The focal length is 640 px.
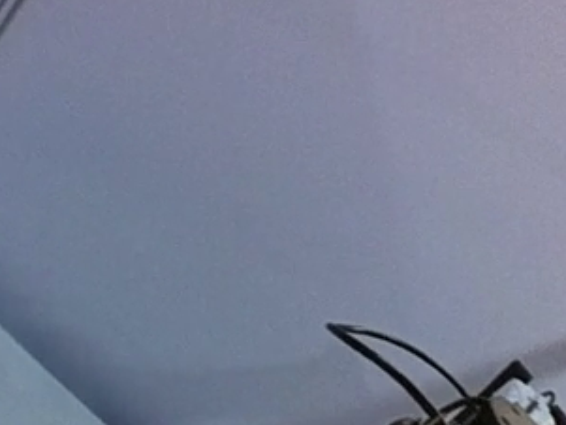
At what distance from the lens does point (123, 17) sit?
0.806 m

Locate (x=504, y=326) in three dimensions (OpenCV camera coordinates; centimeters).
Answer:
(28.8, 14.0, 78.6)

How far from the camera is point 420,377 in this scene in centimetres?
80.1

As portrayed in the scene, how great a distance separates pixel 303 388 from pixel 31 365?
0.371 meters

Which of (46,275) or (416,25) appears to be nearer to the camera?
(416,25)

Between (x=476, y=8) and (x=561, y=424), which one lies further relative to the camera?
(x=476, y=8)

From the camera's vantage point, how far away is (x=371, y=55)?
0.774 meters

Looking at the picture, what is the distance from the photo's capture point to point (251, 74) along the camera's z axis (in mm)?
794

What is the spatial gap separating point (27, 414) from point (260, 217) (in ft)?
1.263

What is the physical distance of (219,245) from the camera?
2.693 feet

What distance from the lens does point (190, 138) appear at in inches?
31.95

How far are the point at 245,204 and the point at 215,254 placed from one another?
77 millimetres

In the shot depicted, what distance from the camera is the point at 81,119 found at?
82.7 cm

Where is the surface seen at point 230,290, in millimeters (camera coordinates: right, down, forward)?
(-68, 101, 824)

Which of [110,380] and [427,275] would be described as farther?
[110,380]

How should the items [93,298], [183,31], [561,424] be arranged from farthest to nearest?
[93,298], [183,31], [561,424]

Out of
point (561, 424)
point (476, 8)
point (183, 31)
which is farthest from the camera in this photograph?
point (183, 31)

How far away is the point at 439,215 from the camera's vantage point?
782 millimetres

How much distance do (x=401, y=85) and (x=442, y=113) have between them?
6.1 centimetres

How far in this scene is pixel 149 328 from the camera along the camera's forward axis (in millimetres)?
844

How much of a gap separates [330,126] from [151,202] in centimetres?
25.0

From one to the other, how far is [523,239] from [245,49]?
1.378 ft

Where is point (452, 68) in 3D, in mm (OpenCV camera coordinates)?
(209, -178, 762)
